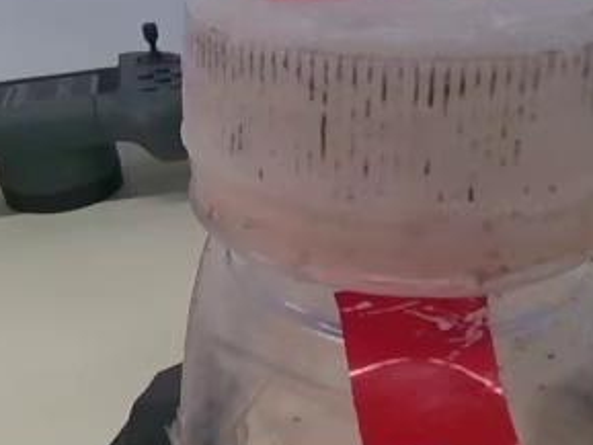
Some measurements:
(1) Please report the distance between the lens and point (472, 372).
[a] 18 mm
[b] 33 mm
[c] 9 mm
[d] 60 mm
Solution: d
(2) depth check: point (83, 160) vs point (448, 318), which is farther
[a] point (83, 160)
[b] point (448, 318)
Solution: a
(3) What's the distance to point (505, 290) from the camera position?
[a] 62 mm
[b] 38 mm
Solution: a
(4) Tell me how far it is between point (83, 160) and point (526, 128).
[a] 234 mm
[b] 377 mm
Solution: b
(5) Checking: how far is point (450, 337) from my camera right now?
[a] 6 mm
[b] 14 mm
[c] 29 mm
[d] 62 mm
Solution: d
